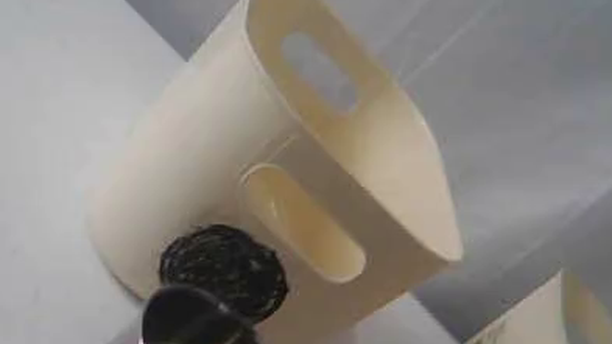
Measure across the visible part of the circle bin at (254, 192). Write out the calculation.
Physical span ≈ 16.6 cm
Edge pixels: (167, 87), (384, 304)
Apparent span = √((384 - 167)² + (304 - 87)²) = 307 px
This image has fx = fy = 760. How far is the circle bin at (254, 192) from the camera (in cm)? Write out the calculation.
Depth = focal length · physical span / apparent span = 760 · 16.6 / 307 = 41.1 cm
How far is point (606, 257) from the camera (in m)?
0.792
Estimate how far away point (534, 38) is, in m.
0.720
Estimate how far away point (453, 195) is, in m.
0.792
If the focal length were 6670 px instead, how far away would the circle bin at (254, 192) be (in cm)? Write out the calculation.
Depth = focal length · physical span / apparent span = 6670 · 16.6 / 307 = 360.7 cm
